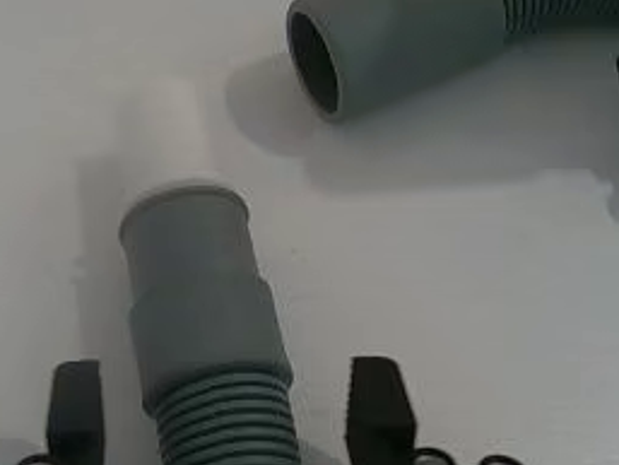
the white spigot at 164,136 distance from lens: 0.169 m
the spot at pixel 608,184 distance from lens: 0.205 m
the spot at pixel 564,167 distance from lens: 0.204 m
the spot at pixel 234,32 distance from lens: 0.201 m
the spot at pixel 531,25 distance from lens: 0.195 m
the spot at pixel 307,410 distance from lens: 0.159 m
